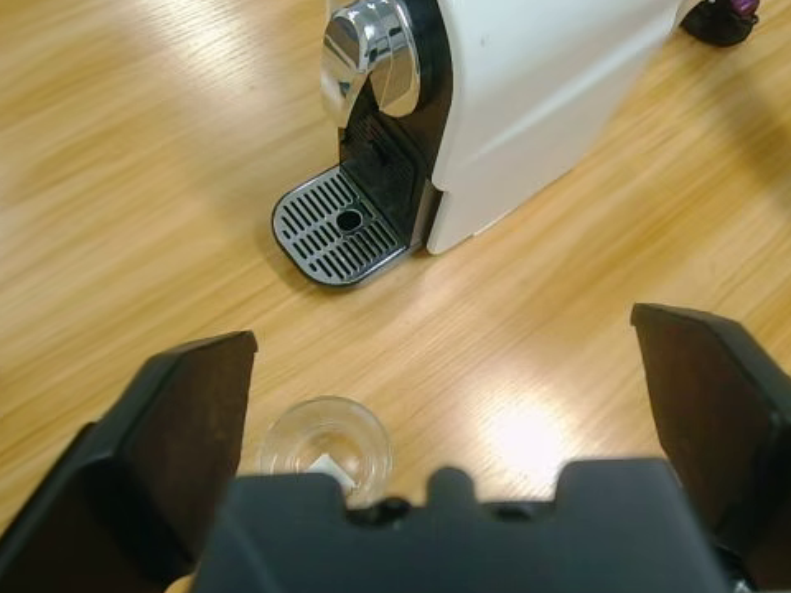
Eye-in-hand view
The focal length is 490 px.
Question: how wide the ribbed metal drip tray is?
Answer: 2.9 in

Question: I need to know which of the white coffee machine and the ribbed metal drip tray is farther from the camera.
Answer: The ribbed metal drip tray

